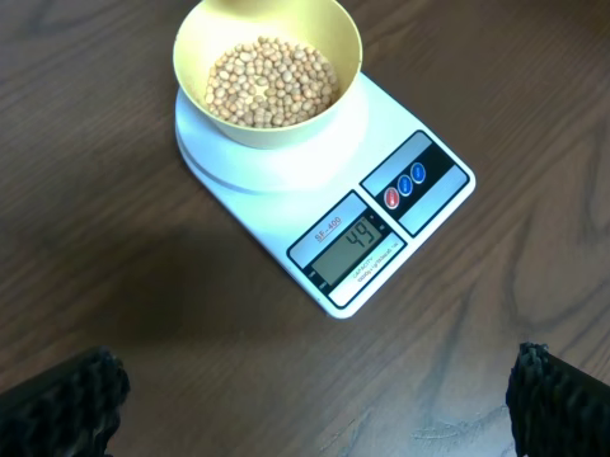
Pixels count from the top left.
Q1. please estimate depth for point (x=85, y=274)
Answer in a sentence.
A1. Along the camera's viewing axis, point (x=85, y=274) is 29.9 centimetres out.

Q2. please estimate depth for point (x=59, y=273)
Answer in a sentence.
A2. Along the camera's viewing axis, point (x=59, y=273) is 30.0 centimetres out.

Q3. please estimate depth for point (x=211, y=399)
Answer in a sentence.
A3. Along the camera's viewing axis, point (x=211, y=399) is 27.0 centimetres out.

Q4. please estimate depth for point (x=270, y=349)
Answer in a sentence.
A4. Along the camera's viewing axis, point (x=270, y=349) is 28.0 centimetres out.

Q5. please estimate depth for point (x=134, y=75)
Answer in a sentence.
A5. Along the camera's viewing axis, point (x=134, y=75) is 35.8 centimetres out.

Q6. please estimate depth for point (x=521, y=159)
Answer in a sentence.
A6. Along the camera's viewing axis, point (x=521, y=159) is 32.5 centimetres out.

